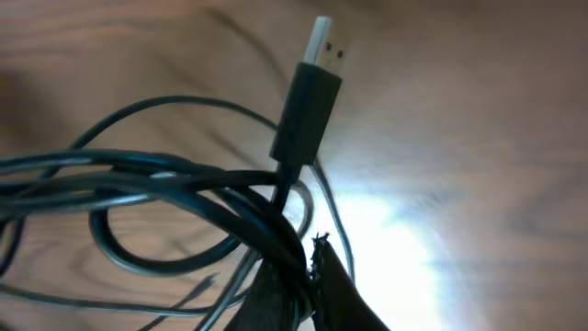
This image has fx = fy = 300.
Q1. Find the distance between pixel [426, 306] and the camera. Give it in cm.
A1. 24.9 cm

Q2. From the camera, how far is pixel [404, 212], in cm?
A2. 23.6 cm

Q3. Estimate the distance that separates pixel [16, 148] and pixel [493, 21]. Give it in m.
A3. 0.465 m

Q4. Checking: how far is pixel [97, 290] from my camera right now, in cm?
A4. 34.5 cm

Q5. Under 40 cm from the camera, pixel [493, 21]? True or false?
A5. True

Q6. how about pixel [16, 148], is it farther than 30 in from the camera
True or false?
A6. False

